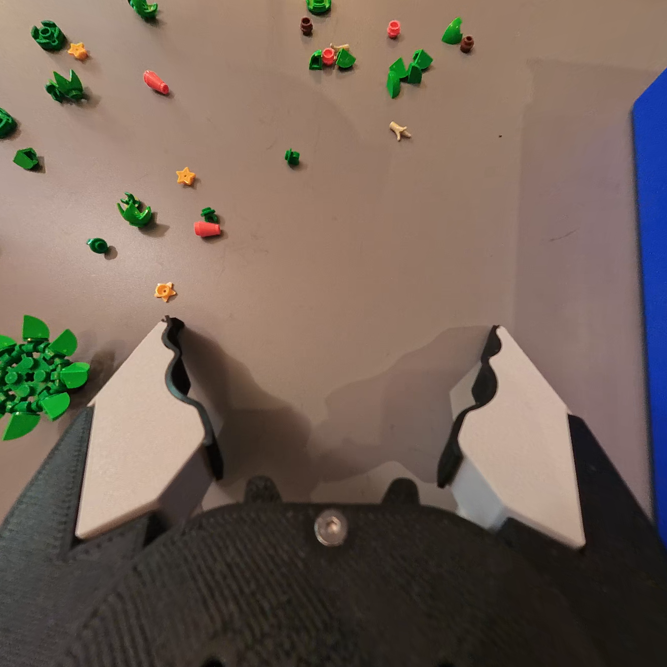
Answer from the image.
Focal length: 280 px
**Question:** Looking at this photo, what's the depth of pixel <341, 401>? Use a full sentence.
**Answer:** From the lens, pixel <341, 401> is about 5.3 in away.

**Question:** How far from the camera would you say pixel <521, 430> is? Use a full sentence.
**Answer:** The camera sees pixel <521, 430> at a depth of 2.8 in.

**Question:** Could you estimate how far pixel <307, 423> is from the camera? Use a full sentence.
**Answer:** Along the camera's viewing axis, pixel <307, 423> is 5.2 in out.

